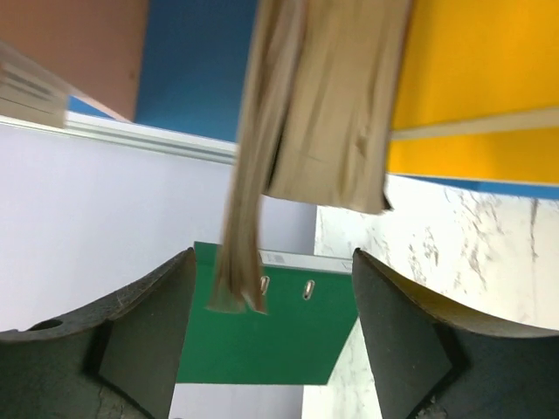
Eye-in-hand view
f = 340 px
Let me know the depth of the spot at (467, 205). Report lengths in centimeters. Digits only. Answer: 42.7
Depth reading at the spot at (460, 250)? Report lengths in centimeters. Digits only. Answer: 42.7
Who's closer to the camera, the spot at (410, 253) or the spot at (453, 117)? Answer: spot at (453, 117)
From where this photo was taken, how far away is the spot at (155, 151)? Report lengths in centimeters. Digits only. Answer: 86.4
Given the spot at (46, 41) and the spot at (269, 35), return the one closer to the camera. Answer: spot at (269, 35)
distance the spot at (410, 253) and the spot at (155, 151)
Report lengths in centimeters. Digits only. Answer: 65.4
